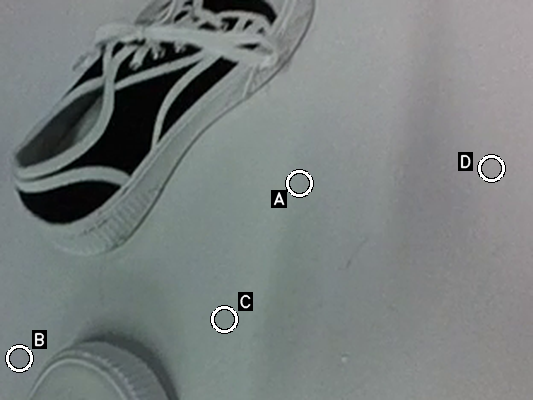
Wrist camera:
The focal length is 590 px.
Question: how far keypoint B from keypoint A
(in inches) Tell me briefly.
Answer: The 3D distance between keypoint B and keypoint A comes to 8.4 in.

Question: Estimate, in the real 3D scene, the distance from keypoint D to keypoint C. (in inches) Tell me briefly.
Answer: Taking depth into account, keypoint D and keypoint C are 7.3 in apart.

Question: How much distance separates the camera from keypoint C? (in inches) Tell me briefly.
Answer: Keypoint C sits 13.3 in from the camera.

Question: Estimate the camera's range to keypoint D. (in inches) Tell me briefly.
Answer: Keypoint D is at a depth of 13.5 in.

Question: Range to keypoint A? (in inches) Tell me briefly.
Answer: Seen from the camera, keypoint A lies at a depth of 14.3 in.

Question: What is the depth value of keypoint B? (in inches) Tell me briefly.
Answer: In this image, the depth of keypoint B is roughly 13.9 in.

